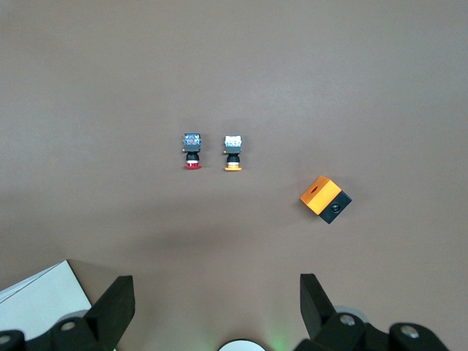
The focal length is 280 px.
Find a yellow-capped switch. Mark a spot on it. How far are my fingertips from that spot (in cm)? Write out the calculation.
Where the fingertips would meet: pixel (217, 279), depth ~ 16.4 cm
Yellow-capped switch: pixel (324, 197), depth ~ 58.6 cm
Ahead = object depth - fingertip depth = 58.6 - 16.4 = 42.2 cm
Right of the fingertips ~ 19.4 cm
Down from the fingertips ~ -1.6 cm
Distance = sqrt(ahead**2 + right**2 + down**2) = sqrt(42.2**2 + 19.4**2 + (-1.6)**2) = 46.5 cm
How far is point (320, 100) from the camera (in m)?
0.632
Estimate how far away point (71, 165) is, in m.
0.663
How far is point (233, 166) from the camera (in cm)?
62.8
